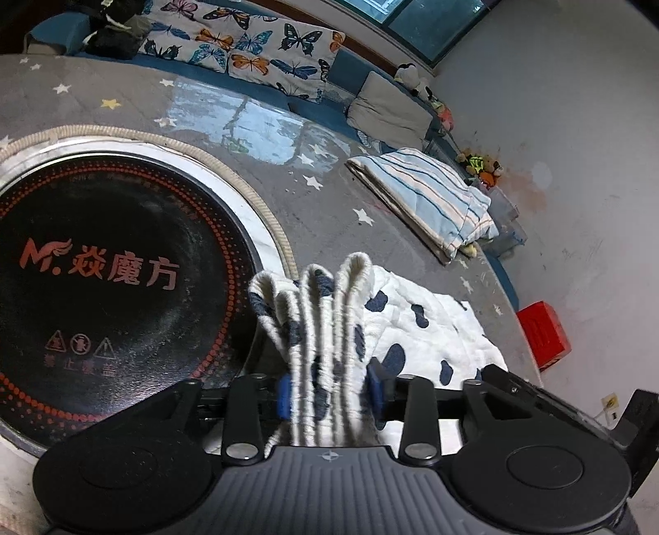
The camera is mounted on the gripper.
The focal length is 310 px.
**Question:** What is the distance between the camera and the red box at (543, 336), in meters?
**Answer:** The depth is 1.189 m.

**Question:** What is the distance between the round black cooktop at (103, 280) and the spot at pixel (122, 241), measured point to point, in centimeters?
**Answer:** Close to 3.3 cm.

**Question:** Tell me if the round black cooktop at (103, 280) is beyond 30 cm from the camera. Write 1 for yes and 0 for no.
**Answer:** 0

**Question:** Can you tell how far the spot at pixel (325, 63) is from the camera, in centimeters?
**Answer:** 142.8 cm.

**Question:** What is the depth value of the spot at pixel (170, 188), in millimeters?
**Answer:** The spot at pixel (170, 188) sits about 217 mm away.

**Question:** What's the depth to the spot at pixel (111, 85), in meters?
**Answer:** The camera is 0.233 m from the spot at pixel (111, 85).

